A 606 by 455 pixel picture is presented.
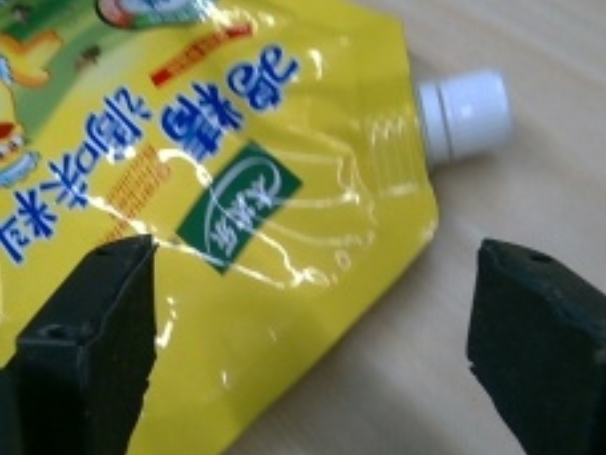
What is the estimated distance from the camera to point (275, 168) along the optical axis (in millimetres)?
149

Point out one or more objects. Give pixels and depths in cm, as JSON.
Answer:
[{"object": "small white screw cap", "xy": [466, 115], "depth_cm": 15.5}]

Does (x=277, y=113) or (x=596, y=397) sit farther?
(x=277, y=113)

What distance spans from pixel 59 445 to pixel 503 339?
0.065m

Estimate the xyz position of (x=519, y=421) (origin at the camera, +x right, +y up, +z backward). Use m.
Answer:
(0.032, -0.029, -0.087)

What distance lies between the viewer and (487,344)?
9.6cm

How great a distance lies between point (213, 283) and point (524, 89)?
0.355ft

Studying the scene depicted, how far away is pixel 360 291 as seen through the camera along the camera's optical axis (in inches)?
5.62

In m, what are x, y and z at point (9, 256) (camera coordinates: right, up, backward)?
(-0.081, -0.008, -0.152)

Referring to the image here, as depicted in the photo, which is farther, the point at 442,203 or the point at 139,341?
the point at 442,203

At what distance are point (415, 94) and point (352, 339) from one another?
0.219 feet

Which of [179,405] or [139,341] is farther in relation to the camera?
[179,405]

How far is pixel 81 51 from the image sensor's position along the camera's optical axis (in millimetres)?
176

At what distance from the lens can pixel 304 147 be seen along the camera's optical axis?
5.98 inches

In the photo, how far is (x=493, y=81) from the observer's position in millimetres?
155

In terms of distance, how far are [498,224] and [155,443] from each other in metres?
0.103

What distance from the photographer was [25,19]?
0.190 meters

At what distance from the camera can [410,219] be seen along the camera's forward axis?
14.8 cm
